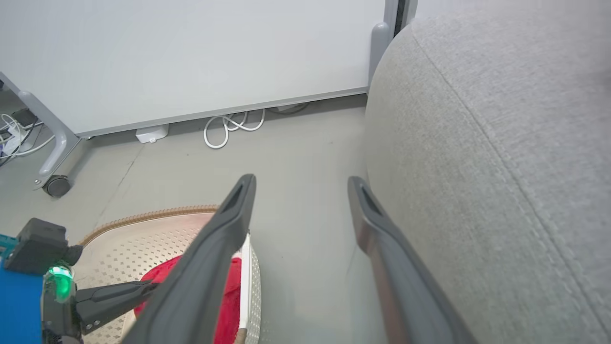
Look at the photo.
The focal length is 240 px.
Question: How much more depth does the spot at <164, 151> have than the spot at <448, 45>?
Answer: 48.6 cm.

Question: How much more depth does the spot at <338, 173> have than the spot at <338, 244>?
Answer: 11.1 cm.

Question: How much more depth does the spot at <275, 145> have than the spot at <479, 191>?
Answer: 51.7 cm.

